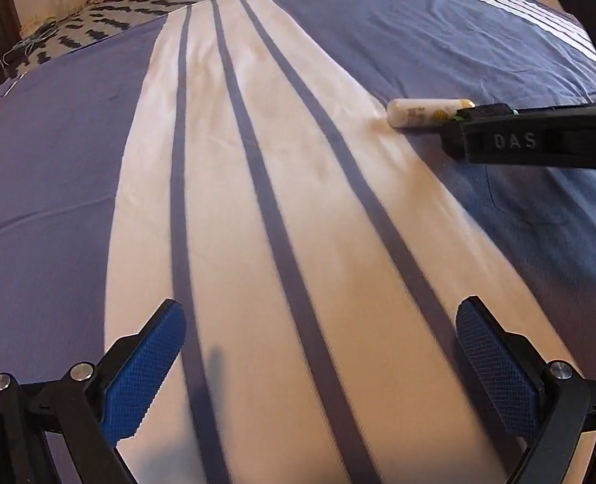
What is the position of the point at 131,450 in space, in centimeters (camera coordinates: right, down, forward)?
(-7.2, 9.0, 10.8)

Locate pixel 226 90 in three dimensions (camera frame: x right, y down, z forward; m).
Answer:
(-0.065, -0.132, 0.268)

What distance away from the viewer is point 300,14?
384 mm

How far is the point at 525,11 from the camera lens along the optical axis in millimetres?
442

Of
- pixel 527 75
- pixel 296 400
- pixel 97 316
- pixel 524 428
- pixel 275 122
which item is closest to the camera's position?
pixel 524 428

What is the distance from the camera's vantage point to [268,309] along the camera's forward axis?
0.14m

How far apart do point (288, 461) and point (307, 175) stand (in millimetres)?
149

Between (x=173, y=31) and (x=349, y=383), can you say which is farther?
(x=173, y=31)

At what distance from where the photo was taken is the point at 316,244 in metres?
0.16

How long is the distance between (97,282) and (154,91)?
0.22 m

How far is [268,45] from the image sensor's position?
320 mm

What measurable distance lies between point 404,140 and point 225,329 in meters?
0.15

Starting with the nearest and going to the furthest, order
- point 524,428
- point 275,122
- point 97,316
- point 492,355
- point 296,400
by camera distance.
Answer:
1. point 524,428
2. point 492,355
3. point 296,400
4. point 97,316
5. point 275,122

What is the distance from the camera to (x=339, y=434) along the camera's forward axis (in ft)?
0.36

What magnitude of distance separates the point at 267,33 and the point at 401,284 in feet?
1.16

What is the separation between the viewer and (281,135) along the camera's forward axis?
216 mm

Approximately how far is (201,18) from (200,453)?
57.7 centimetres

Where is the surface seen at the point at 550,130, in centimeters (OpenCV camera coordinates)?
(8.8, -3.7, 8.7)

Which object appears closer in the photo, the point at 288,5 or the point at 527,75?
the point at 527,75

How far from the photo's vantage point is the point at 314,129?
21.5 centimetres

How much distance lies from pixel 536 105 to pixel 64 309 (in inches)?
14.58

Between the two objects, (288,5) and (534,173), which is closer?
(534,173)

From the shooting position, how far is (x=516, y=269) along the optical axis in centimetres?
13.4
